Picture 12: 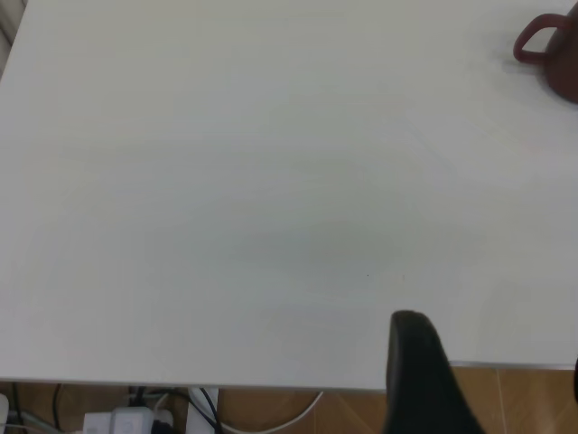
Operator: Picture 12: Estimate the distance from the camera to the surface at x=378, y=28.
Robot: Approx. 60.2cm
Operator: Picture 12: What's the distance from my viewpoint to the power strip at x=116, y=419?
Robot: Approx. 126.6cm
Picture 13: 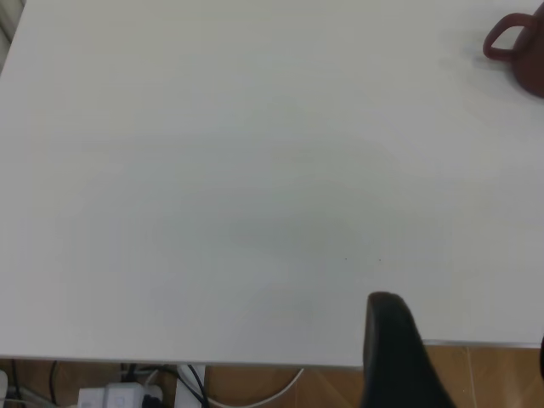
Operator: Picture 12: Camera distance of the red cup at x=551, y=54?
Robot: Approx. 55.4cm
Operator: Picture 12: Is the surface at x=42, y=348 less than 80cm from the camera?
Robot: Yes
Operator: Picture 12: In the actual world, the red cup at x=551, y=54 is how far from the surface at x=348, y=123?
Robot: Approx. 21.3cm
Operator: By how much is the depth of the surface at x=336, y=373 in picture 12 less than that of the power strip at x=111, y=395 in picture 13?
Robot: 81.3cm
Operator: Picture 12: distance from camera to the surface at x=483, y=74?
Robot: Approx. 57.7cm
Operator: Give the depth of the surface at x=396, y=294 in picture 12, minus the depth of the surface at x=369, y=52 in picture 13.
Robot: -11.1cm
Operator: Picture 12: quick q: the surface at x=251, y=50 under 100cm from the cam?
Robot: Yes
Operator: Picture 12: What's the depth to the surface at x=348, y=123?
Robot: Approx. 54.9cm
